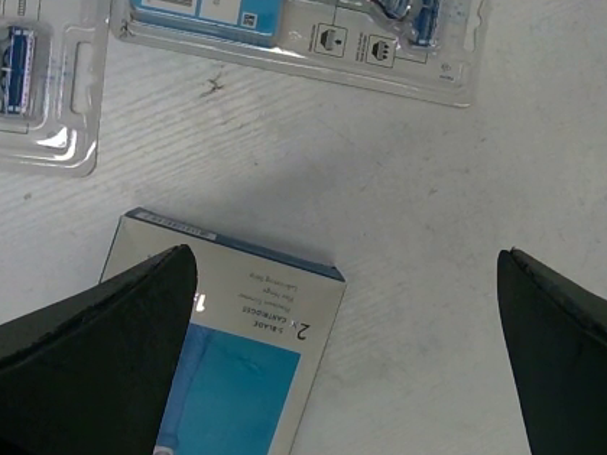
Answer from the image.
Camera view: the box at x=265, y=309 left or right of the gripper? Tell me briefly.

For the box at x=265, y=309, it's left.

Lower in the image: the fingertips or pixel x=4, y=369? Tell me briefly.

In the image, pixel x=4, y=369 appears lower than the fingertips.

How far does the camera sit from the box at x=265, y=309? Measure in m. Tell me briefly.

That's 0.273 m.

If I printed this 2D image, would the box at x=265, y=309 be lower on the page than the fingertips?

Yes.

